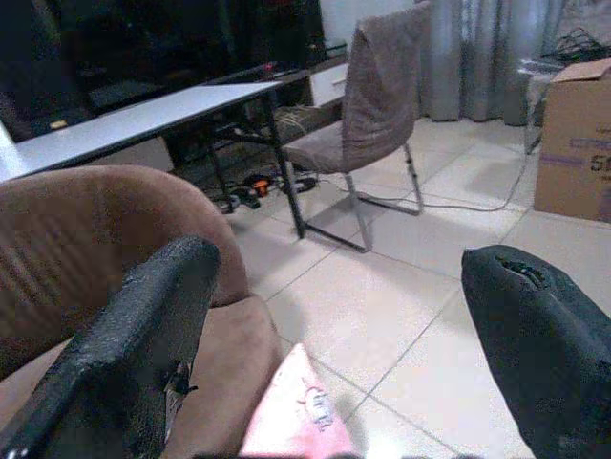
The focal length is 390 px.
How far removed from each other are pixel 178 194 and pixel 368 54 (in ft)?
2.37

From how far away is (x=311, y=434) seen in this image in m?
0.66

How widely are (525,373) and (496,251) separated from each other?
0.03 m

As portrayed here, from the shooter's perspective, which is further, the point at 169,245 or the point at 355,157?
the point at 355,157

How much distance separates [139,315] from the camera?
0.06 metres

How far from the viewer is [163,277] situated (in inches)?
2.88

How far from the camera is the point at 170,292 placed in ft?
0.23

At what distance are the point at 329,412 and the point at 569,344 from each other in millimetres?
727

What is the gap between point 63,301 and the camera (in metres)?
0.89

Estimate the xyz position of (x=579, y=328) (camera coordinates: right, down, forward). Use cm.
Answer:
(4.5, 1.6, 6.4)

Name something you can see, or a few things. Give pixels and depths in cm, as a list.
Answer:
- pillow [301,421]: 66.4 cm

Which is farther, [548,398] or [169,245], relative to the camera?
[169,245]

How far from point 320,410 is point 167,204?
0.54 meters

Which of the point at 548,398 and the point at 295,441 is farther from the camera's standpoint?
the point at 295,441

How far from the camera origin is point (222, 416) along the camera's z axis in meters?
0.65

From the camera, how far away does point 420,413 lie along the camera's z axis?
962 mm

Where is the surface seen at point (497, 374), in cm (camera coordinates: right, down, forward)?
(4.2, 3.2, 8.6)

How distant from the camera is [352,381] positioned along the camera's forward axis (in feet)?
3.57
